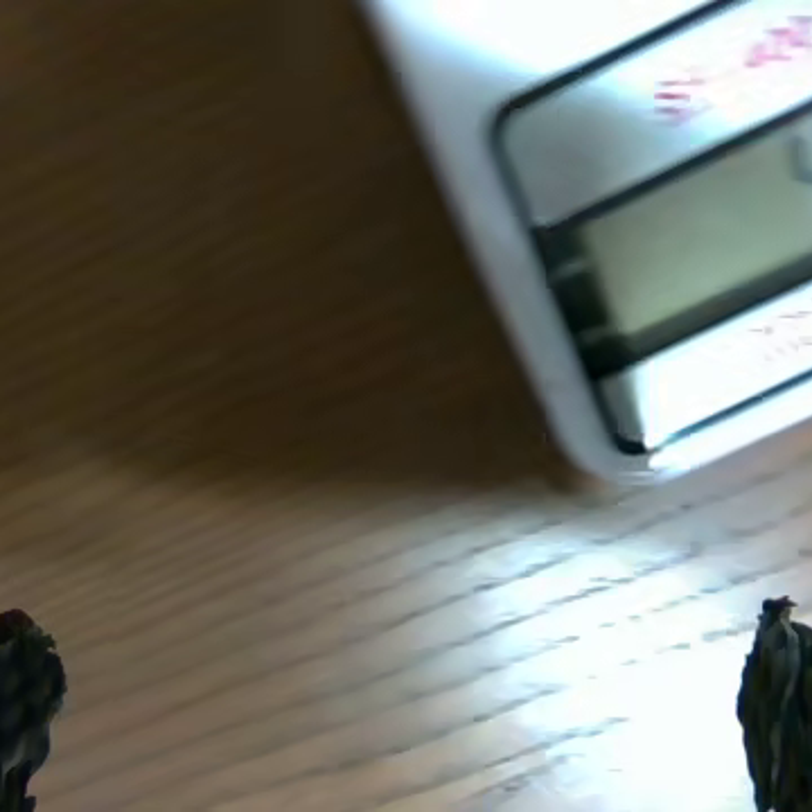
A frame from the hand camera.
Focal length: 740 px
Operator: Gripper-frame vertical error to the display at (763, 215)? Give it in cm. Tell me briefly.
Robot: Shift 5.1 cm up.
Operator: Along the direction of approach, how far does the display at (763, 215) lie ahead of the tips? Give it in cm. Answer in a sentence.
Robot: The forward offset of the display at (763, 215) from the gripper's fingertips along the tool axis is 3.5 cm.
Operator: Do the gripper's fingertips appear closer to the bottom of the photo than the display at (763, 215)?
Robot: Yes.
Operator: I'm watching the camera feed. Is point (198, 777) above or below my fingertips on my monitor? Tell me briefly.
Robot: Point (198, 777) appears below the fingertips in the photo.
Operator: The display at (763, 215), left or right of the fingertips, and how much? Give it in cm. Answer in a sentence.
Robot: The horizontal offset in the image from the tool tip to the display at (763, 215) is 5.2 cm to the right.
